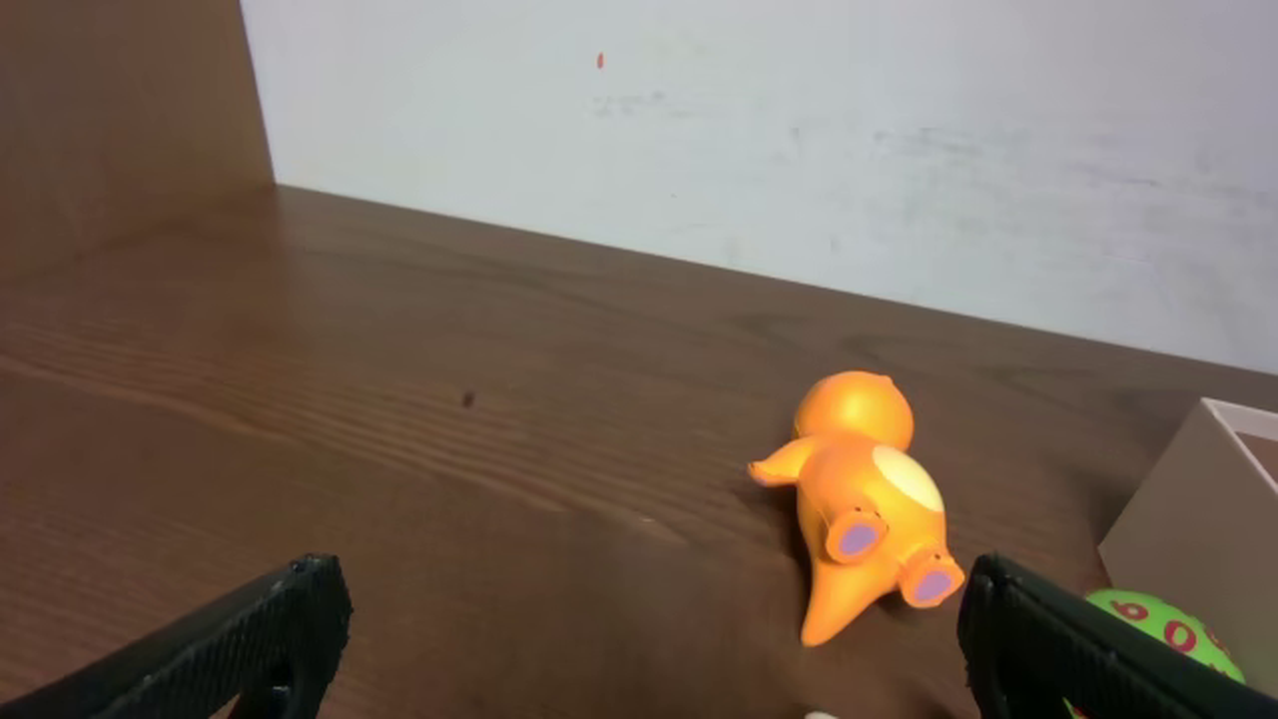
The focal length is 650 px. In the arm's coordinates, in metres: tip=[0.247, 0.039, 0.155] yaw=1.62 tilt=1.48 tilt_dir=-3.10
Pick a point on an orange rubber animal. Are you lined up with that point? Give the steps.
Orange rubber animal: pixel (871, 510)
Going straight down, the gripper lands: below the picture
Error right in the picture ~ 0.108 m
Error up in the picture ~ 0.133 m
Picture right, in the arm's axes = (cos(yaw), sin(yaw)) = (cos(1.62), sin(1.62)) = (-0.049, 0.999)
Picture up, in the arm's axes = (-sin(yaw), cos(yaw)) = (-0.999, -0.049)
Move = error right * picture right + error up * picture up = 0.108 * (-0.049, 0.999) + 0.133 * (-0.999, -0.049) = (-0.138, 0.101) m
Goal = tip + move = (0.247, 0.039) + (-0.138, 0.101) = (0.109, 0.140) m
Length of the move = sqrt((-0.138)**2 + 0.101**2) = 0.171 m
Lined up (within 0.02 m)? 0.171 >= 0.02, so no
